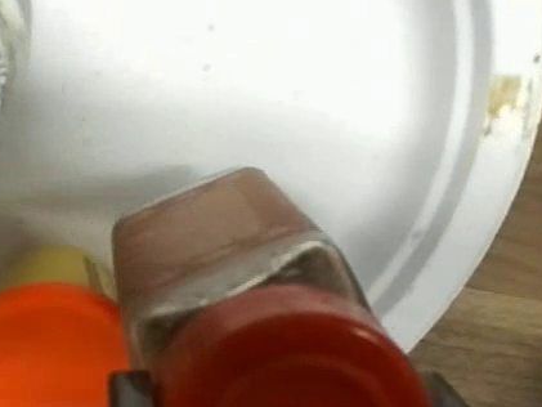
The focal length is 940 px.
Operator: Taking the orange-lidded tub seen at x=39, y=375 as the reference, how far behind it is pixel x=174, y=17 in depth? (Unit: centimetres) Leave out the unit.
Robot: 3.5
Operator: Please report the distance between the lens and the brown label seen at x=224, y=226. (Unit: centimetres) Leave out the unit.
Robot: 19.4
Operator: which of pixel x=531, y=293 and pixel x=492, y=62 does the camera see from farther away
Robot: pixel x=531, y=293
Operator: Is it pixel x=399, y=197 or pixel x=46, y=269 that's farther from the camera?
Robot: pixel x=399, y=197
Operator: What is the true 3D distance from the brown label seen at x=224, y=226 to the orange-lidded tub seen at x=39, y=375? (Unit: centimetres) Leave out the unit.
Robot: 6.2
